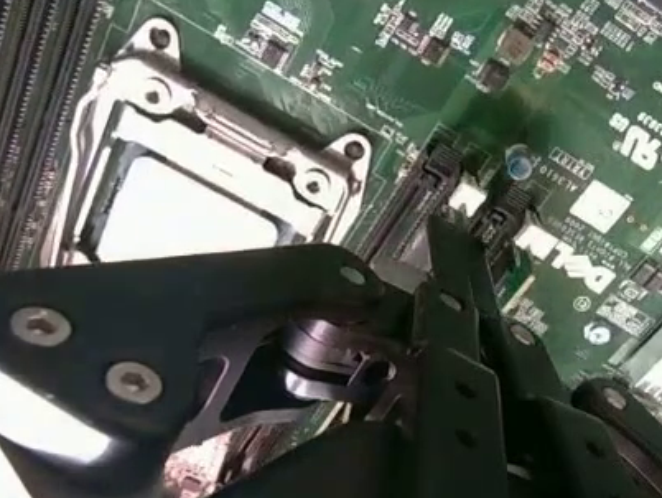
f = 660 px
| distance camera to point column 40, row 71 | 0.179 metres |
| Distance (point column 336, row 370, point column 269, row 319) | 0.020 metres |
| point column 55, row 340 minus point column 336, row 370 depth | -0.039 metres |
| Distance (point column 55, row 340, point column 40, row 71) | 0.124 metres |
